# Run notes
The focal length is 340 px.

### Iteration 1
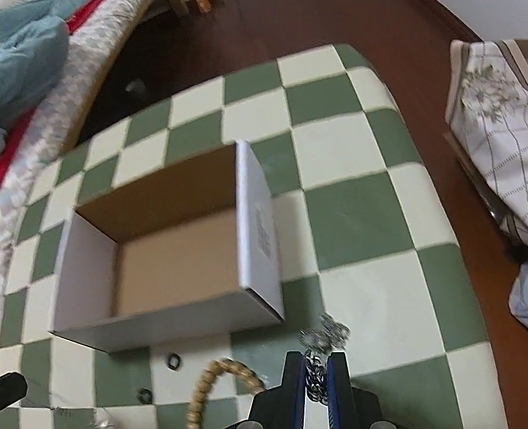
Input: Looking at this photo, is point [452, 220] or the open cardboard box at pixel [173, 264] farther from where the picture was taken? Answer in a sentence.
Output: The more distant is point [452, 220].

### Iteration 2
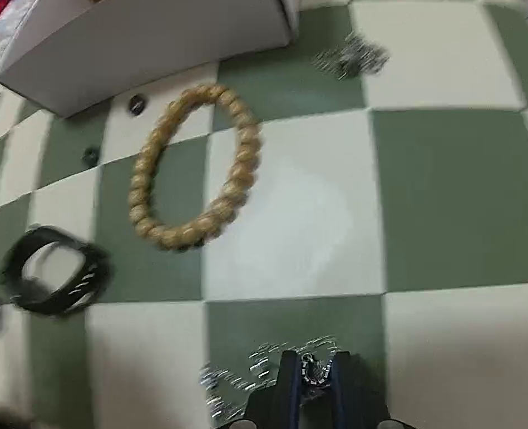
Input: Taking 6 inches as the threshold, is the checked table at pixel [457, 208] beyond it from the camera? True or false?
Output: False
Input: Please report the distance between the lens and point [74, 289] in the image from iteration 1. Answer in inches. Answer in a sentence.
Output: Point [74, 289] in the image from iteration 1 sits about 10.4 inches away.
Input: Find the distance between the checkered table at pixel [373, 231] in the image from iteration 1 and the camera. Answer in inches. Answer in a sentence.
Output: It's 10.0 inches away.
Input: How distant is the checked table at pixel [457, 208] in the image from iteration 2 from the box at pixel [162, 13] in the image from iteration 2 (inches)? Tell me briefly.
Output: Just about 6.9 inches.
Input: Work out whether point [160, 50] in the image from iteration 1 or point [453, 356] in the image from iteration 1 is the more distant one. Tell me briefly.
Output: Point [160, 50] in the image from iteration 1.
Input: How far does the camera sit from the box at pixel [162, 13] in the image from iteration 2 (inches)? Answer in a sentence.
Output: It's about 6.3 inches away.
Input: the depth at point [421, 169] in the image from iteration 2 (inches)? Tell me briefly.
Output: About 4.8 inches from the camera.
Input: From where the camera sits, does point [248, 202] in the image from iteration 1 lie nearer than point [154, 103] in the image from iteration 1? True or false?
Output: True
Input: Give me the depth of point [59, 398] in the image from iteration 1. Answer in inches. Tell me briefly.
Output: Around 10.7 inches.
